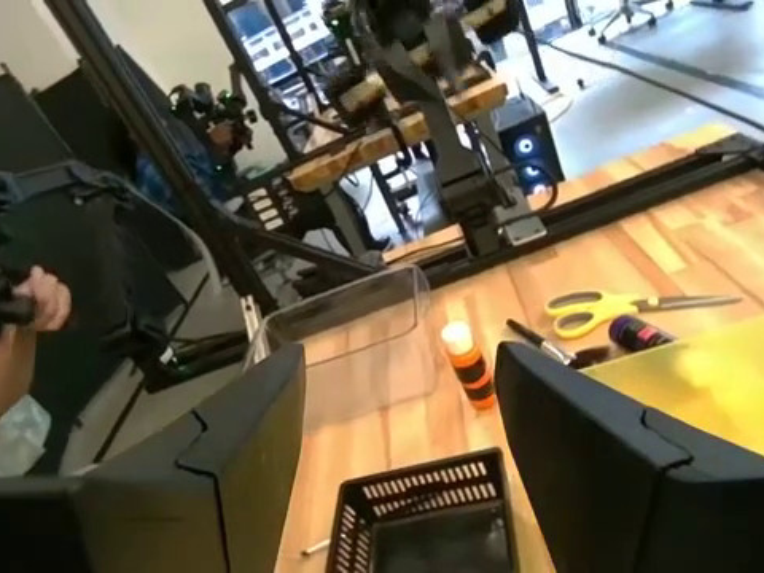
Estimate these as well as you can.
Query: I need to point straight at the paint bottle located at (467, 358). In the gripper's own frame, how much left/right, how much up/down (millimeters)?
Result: 93 to the right, then 202 down
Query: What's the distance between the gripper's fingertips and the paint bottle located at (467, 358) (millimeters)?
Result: 434
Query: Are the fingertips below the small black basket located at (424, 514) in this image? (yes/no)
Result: no
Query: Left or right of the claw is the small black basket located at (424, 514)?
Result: right
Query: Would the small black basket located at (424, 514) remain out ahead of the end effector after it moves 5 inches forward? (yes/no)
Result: yes
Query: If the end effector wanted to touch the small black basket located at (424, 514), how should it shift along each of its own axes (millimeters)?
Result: 44 to the right, then 313 down, then 277 forward
